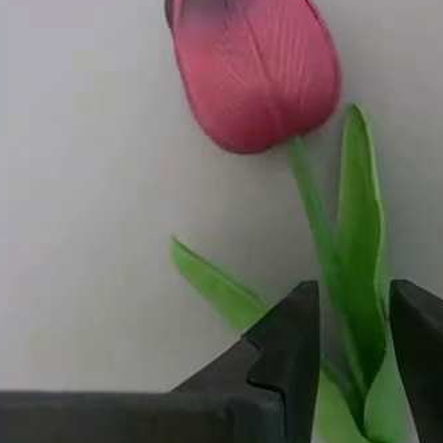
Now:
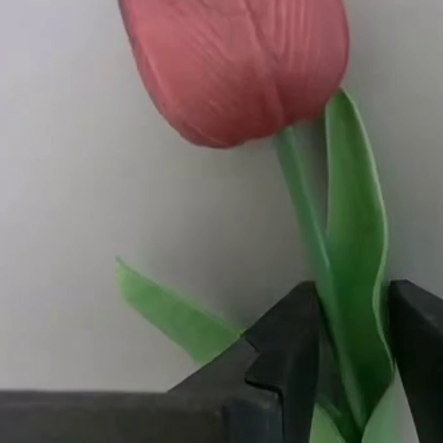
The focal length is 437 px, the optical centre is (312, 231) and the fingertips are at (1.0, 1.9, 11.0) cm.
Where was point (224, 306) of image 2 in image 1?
[255, 281]
